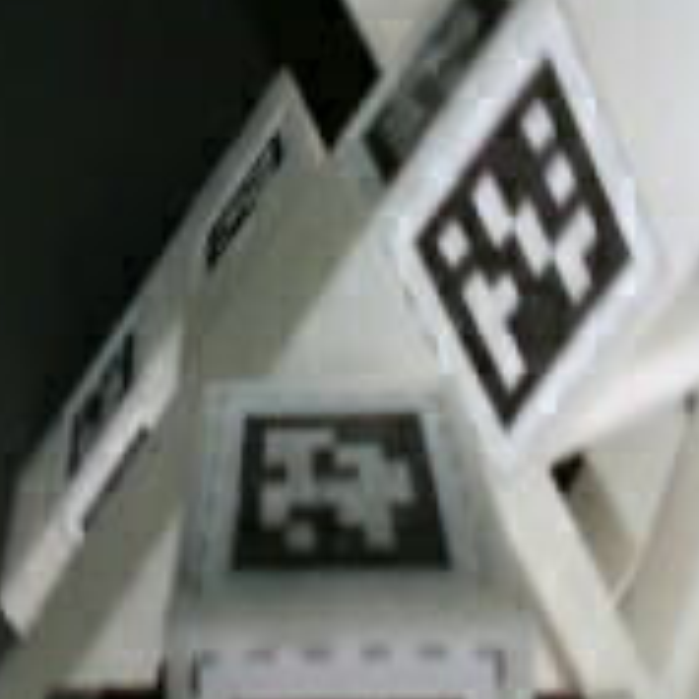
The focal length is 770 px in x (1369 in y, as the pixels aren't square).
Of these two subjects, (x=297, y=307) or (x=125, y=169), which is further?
(x=125, y=169)

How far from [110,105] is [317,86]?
0.05 metres

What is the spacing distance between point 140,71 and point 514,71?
0.333ft

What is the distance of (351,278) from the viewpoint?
4.64 inches

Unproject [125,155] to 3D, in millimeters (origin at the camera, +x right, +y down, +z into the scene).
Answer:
(-55, -27, 187)

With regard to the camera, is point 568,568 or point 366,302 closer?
point 366,302

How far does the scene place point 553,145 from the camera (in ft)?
0.39

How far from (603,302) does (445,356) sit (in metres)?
0.03

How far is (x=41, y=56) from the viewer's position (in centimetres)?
17.9

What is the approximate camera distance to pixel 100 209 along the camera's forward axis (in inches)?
7.41

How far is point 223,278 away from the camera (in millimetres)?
154

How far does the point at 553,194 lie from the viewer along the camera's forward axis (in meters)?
0.12

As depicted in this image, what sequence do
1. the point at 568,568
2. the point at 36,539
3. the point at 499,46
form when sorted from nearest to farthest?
the point at 499,46 < the point at 568,568 < the point at 36,539

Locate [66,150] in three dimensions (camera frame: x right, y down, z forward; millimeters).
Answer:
(-69, -27, 185)

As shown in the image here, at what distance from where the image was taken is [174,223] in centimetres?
19.1

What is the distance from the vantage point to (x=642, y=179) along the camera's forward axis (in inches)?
4.76

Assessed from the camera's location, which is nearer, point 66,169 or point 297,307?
point 297,307

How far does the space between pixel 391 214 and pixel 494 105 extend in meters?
0.02

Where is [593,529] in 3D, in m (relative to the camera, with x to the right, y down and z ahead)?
(0.057, 0.024, 0.188)

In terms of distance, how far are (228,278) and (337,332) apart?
1.59 inches

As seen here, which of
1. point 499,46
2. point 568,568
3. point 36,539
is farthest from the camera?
point 36,539

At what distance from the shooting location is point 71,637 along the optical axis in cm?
12.2

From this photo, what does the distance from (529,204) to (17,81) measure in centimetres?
12.4
